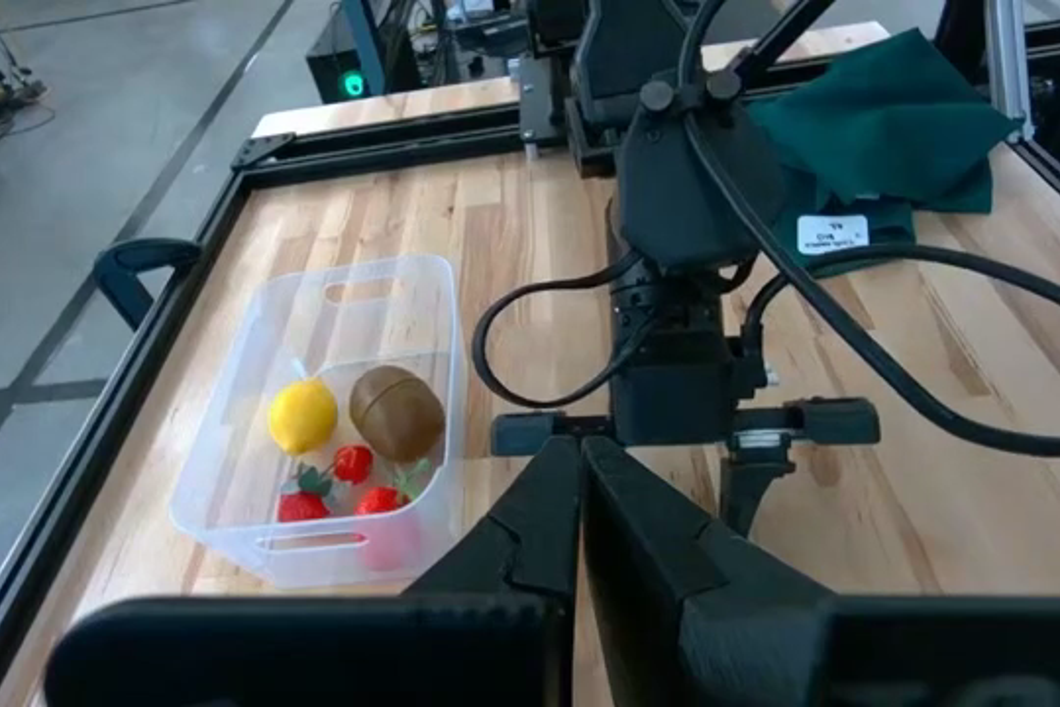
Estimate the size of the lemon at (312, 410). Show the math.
Actual span ≈ 4.6 cm
Endpoints: (272, 431), (335, 399)
Apparent span = sqrt((335 - 272)^2 + (431 - 399)^2) = 71 px
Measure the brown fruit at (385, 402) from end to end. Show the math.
Actual span ≈ 6.4 cm
Endpoints: (360, 377), (431, 448)
Apparent span = sqrt((431 - 360)^2 + (448 - 377)^2) = 100 px
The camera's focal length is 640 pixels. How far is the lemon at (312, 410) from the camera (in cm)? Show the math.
Distance from the camera = focal length * actual span / apparent span = 640 * 4.6 / 71 = 41.5 cm
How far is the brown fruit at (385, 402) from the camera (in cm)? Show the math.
Distance from the camera = focal length * actual span / apparent span = 640 * 6.4 / 100 = 41.0 cm
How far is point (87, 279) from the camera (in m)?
2.244
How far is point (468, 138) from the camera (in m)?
0.677
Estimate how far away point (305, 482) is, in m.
0.409
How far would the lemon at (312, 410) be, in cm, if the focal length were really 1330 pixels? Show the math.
Distance from the camera = focal length * actual span / apparent span = 1330 * 4.6 / 71 = 86.2 cm
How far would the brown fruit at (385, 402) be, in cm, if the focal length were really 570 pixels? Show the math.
Distance from the camera = focal length * actual span / apparent span = 570 * 6.4 / 100 = 36.5 cm
